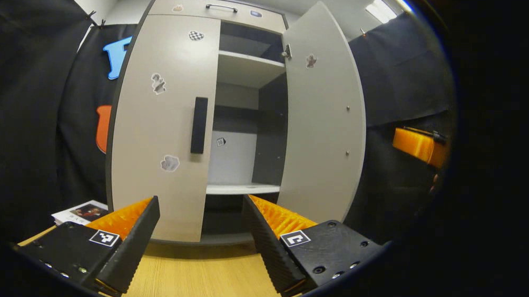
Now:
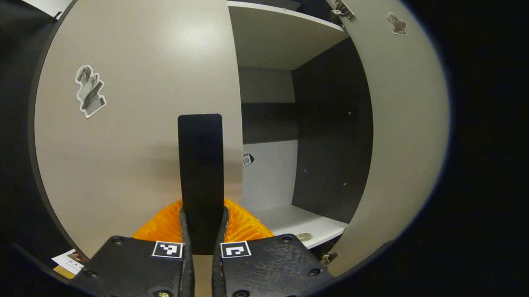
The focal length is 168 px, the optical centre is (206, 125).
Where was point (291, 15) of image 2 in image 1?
[252, 59]
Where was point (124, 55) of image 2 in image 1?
[175, 74]
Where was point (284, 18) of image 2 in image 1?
[247, 62]
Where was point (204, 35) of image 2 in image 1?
[207, 71]
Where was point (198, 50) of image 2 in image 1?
[203, 78]
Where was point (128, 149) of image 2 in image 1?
[173, 108]
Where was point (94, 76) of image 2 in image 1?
[161, 79]
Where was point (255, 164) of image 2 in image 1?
[227, 145]
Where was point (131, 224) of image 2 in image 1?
[164, 141]
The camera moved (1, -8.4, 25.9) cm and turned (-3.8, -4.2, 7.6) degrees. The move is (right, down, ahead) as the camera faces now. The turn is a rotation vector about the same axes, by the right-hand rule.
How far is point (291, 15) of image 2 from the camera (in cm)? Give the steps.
Match in image 1: (252, 59)
Lens distortion: too large to triangulate
Depth by eye ≈ 16.9 cm
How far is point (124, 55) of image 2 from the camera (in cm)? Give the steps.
Match in image 1: (175, 74)
Lens distortion: too large to triangulate
Depth by eye ≈ 13.5 cm
